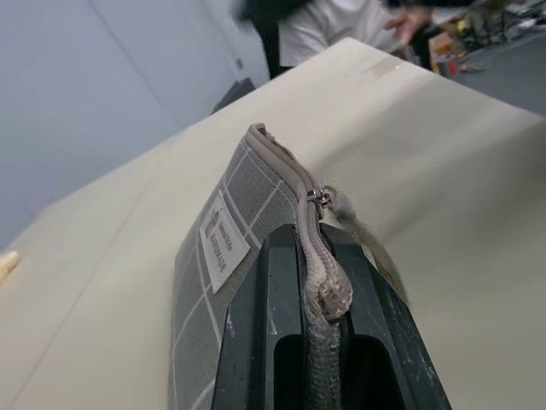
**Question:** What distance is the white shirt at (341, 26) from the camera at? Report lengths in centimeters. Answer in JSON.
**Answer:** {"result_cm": 94.3}

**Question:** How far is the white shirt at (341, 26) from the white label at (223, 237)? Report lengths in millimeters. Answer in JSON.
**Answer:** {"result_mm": 962}

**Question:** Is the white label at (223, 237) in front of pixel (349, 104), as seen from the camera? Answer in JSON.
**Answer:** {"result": true}

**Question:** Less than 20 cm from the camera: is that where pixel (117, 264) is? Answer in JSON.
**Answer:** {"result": false}

